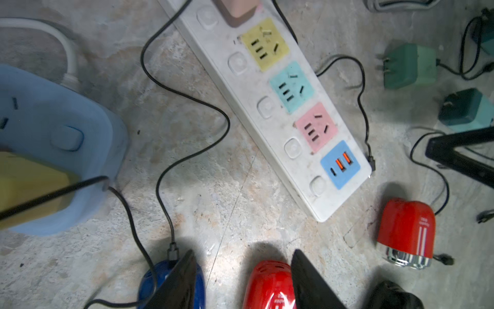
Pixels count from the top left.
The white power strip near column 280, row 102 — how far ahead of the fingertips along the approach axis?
Roughly 9.8 cm.
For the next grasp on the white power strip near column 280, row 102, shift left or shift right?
Right.
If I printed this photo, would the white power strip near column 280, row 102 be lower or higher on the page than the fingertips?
Higher.
